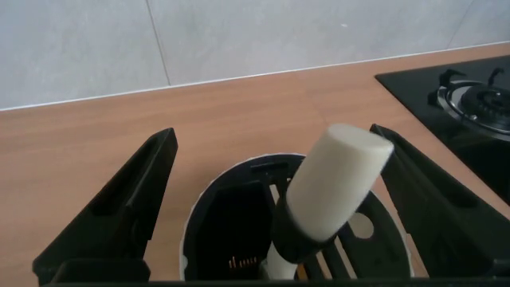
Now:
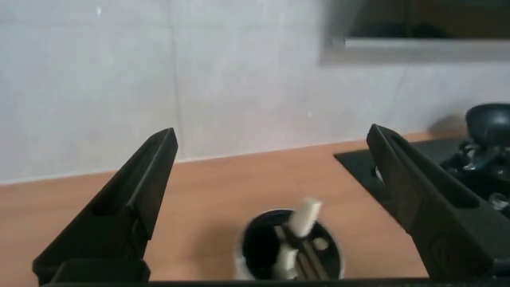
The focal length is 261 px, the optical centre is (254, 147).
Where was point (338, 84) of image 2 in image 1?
out of view
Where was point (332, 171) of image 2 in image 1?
[373, 97]
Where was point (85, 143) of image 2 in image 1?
[29, 64]
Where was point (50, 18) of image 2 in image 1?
out of view
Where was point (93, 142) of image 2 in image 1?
[40, 62]
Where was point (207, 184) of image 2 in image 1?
[197, 116]
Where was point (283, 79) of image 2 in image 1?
out of view
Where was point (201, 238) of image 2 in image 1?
[178, 189]
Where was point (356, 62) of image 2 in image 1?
out of view
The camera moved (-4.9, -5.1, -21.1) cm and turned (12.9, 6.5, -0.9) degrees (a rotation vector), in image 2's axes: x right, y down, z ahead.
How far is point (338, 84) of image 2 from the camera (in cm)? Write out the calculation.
Match in image 1: out of view, so can't triangulate
Depth by eye ≈ 86.6 cm
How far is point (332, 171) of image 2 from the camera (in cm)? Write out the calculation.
Match in image 1: (373, 97)
Lens distortion: small
Without the rotation = (373, 97) rotated by (-12.9, -6.5, 0.9) degrees = (337, 159)
Shift in y = 159 - 171 = -12 px
Pixels from centre = 159 - 147 = 12 px
Depth = (focal length × move down - pixels from centre × move ahead) / shift = (261 × (-5.1) - 12 × (-21.1)) / (-12) = (-1331.1 - (-253.2)) / (-12) = -1077.9 / (-12) = 89.8 cm
